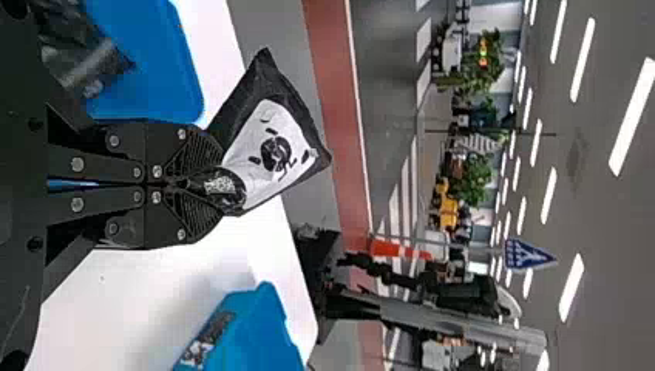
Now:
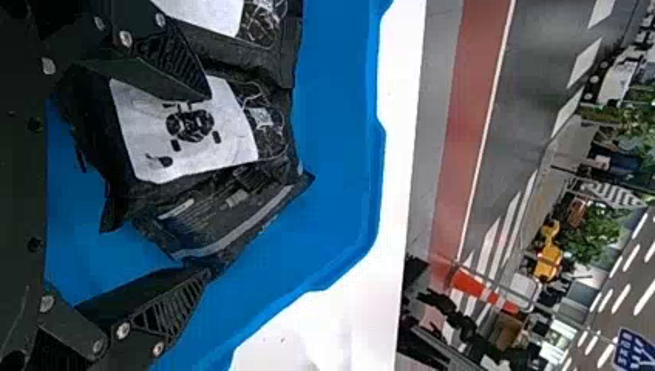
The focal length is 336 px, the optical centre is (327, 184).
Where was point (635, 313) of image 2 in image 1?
[518, 232]
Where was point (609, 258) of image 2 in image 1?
[490, 196]
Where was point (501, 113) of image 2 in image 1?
[367, 94]
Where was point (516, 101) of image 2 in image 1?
[378, 82]
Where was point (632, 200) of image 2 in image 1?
[491, 144]
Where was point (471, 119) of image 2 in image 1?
[342, 100]
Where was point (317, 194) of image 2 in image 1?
[145, 90]
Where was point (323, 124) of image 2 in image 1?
[126, 22]
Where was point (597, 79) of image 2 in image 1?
[437, 52]
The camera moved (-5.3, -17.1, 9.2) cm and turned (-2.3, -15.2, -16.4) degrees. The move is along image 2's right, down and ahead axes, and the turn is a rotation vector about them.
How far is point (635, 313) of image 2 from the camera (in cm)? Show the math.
Same point in image 1: (518, 232)
Lens distortion: small
With the camera's turn undone = (518, 232) rotated by (2.3, 15.2, 16.4) degrees = (630, 304)
Shift in y = 304 - 313 = -9 px, too small to triangulate
Estimated depth ≈ 787.1 cm
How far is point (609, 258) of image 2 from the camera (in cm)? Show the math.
Same point in image 1: (490, 196)
Lens distortion: small
With the camera's turn undone = (490, 196) rotated by (2.3, 15.2, 16.4) degrees = (607, 252)
Shift in y = 252 - 258 = -6 px, too small to triangulate
Estimated depth ≈ 981.6 cm
